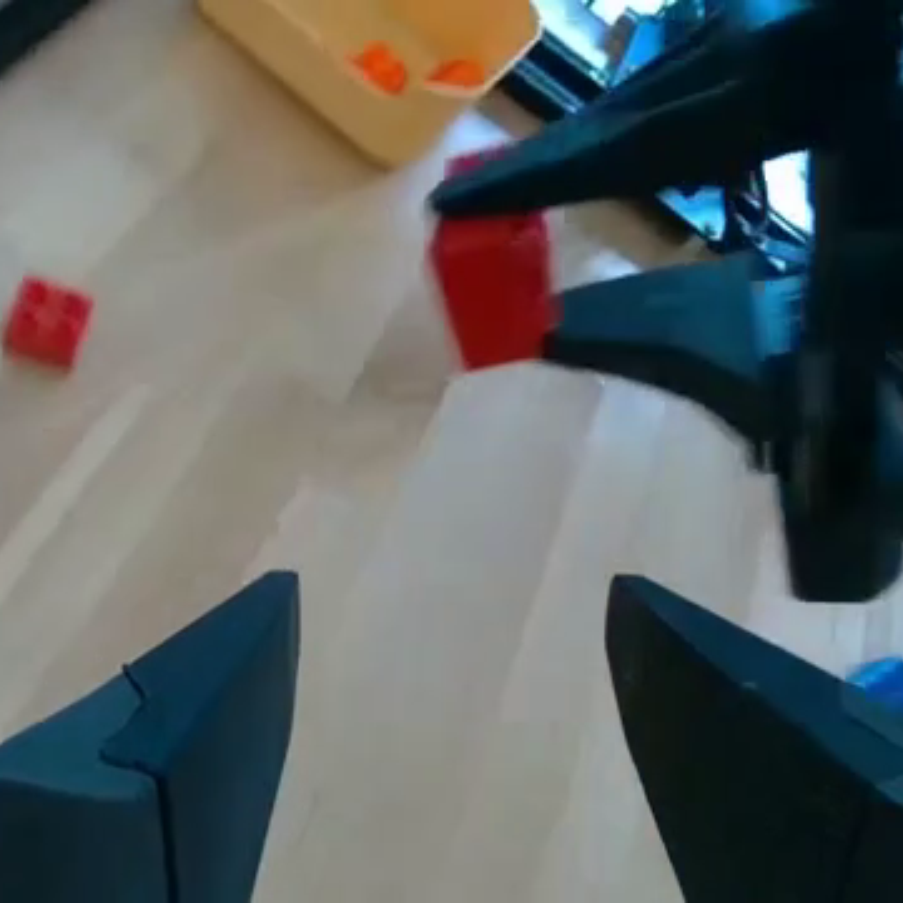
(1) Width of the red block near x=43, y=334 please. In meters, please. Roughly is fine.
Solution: Around 0.03 m across.
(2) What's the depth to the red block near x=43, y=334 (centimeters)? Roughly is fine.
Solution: About 37 cm.
